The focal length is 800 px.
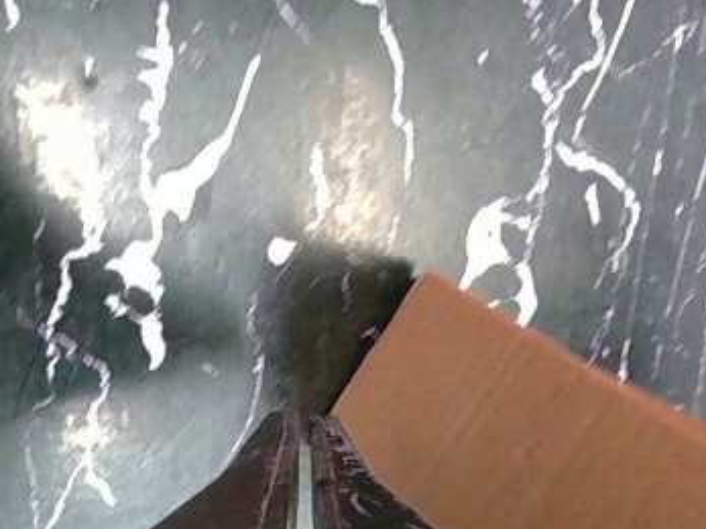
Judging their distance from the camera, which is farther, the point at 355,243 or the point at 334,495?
the point at 355,243

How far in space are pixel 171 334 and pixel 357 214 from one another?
0.159 ft

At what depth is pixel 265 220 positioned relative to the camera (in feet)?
0.546

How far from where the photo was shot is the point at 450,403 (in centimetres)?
16.0

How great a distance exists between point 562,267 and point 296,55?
9.5cm

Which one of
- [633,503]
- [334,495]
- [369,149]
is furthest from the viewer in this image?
[369,149]

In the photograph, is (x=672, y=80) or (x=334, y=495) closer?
(x=334, y=495)

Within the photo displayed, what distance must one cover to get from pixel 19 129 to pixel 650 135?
6.27 inches

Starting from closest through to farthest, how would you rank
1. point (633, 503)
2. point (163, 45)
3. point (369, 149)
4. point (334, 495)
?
point (334, 495) → point (633, 503) → point (163, 45) → point (369, 149)

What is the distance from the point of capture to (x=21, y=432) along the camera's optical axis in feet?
0.492

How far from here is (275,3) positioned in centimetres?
15.6

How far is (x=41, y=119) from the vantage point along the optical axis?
0.457 feet

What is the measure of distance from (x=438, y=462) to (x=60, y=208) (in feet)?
0.285

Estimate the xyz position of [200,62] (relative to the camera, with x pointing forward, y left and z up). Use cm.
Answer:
(15.2, 2.9, 3.8)

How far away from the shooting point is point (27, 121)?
0.453ft

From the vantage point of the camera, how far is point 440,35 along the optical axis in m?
0.177

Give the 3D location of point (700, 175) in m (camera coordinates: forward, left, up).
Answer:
(0.233, -0.099, 0.025)

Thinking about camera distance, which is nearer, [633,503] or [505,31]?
[633,503]

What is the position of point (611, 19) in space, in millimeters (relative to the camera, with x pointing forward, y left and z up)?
(201, -63, 59)

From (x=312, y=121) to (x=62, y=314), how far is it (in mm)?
64

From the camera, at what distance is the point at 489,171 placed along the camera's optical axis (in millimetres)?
194

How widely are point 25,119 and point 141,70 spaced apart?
2.3 centimetres

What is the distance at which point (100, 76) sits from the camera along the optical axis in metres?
0.143
